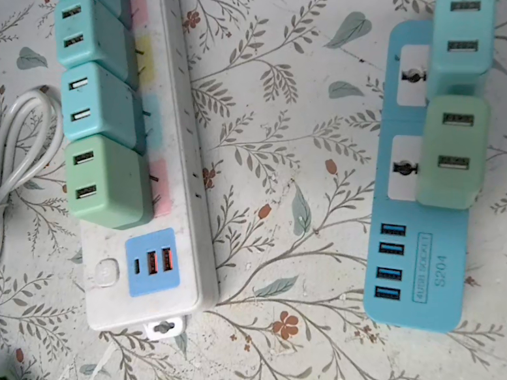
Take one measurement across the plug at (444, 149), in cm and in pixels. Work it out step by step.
Actual size ≈ 2.6 cm
Edges: (422, 147), (485, 154)
Size in pixels = sqrt((485 - 422)^2 + (154 - 147)^2) = 63 px
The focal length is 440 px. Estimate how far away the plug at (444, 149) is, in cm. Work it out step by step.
Depth = focal length * actual size / size in pixels = 440 * 2.6 / 63 = 18.2 cm
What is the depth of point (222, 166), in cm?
29.9
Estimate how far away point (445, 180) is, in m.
0.188
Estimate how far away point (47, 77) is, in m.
0.350
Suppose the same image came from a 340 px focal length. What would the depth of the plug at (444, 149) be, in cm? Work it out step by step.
Depth = focal length * actual size / size in pixels = 340 * 2.6 / 63 = 14.0 cm
